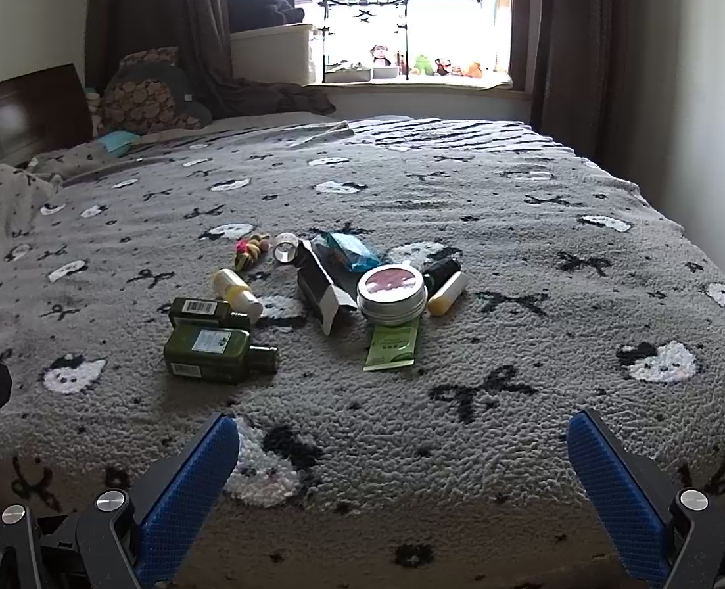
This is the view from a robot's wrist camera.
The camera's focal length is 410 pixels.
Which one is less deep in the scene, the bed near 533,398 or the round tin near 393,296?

The bed.

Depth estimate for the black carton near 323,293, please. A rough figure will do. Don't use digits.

Sixteen inches.

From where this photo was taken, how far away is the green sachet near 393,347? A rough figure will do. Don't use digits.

Fourteen inches.

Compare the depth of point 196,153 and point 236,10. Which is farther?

Point 236,10.

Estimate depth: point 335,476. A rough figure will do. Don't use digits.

Ten inches.

